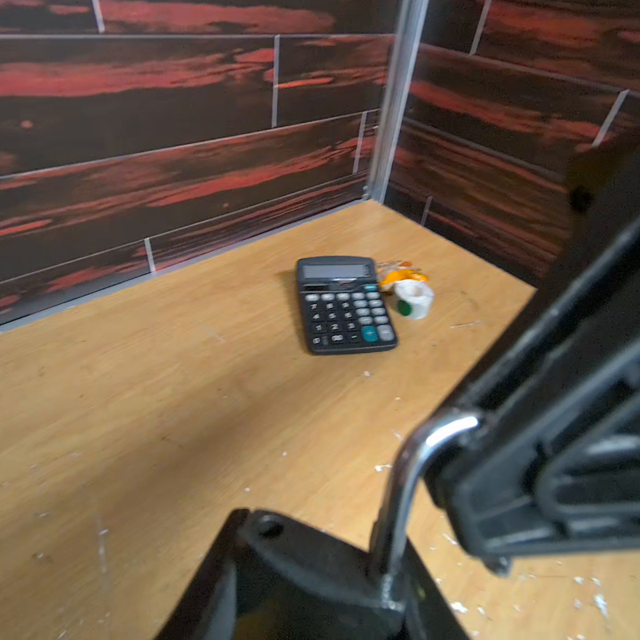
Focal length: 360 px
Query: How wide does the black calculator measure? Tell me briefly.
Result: Roughly 11 cm.
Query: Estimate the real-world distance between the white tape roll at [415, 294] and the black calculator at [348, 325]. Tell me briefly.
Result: roughly 12 cm
